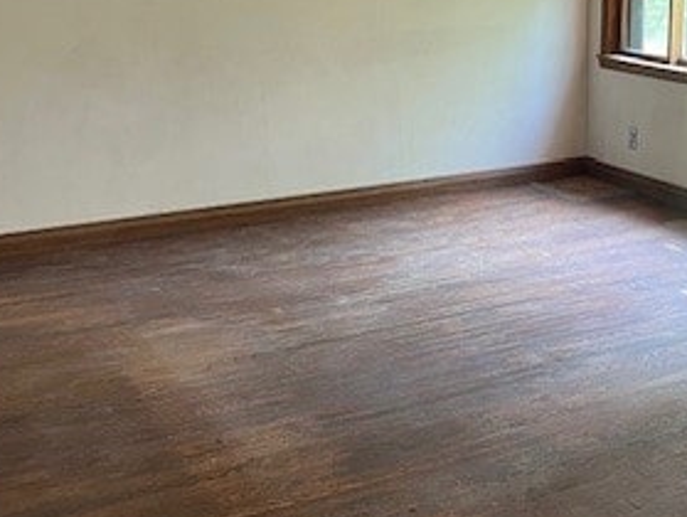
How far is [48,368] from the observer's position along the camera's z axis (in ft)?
13.4

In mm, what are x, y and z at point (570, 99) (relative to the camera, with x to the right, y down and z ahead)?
(1242, -872, 6321)

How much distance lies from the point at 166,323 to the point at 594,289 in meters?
1.63

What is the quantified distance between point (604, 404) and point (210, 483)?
1174mm

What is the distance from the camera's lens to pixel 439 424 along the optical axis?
137 inches

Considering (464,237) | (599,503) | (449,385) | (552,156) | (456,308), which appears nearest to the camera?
(599,503)

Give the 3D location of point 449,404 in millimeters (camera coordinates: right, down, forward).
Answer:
(325, 444, 3601)

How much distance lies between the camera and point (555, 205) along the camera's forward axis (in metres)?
5.84

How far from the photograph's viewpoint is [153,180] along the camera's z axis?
5.58 metres

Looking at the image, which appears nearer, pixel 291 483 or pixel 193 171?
pixel 291 483

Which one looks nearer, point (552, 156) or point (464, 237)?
point (464, 237)

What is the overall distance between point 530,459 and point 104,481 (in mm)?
1136

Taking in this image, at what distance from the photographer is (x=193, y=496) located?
3.17 m

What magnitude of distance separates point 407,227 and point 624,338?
1.73 metres

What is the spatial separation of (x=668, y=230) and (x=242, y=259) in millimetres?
1940

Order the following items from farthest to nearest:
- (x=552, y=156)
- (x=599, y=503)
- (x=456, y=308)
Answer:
1. (x=552, y=156)
2. (x=456, y=308)
3. (x=599, y=503)

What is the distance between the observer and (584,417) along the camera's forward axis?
11.3 ft

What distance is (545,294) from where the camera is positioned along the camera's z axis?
4544 mm

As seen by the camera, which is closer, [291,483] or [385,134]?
[291,483]

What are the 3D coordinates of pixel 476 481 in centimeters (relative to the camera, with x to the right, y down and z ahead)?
(35, 59, 314)

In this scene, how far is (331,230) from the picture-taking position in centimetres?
559

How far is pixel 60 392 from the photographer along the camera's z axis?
12.7ft

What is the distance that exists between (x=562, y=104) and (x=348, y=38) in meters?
1.32
